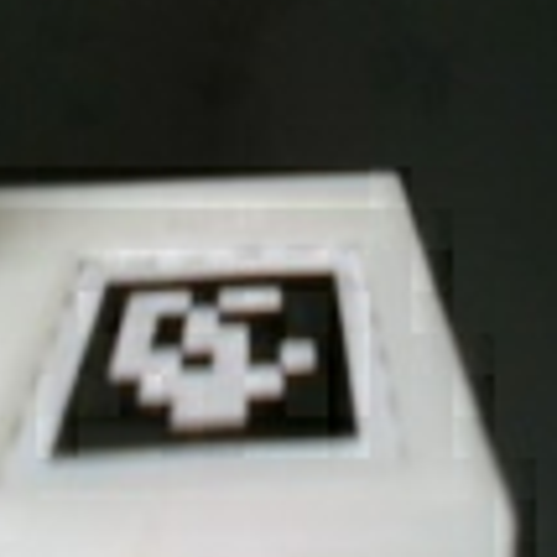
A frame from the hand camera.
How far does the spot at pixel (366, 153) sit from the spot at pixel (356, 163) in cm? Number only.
0.2
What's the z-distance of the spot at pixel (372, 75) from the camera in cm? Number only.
13.6
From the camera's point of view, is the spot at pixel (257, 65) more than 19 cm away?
No
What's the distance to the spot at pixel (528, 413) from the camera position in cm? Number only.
14.7
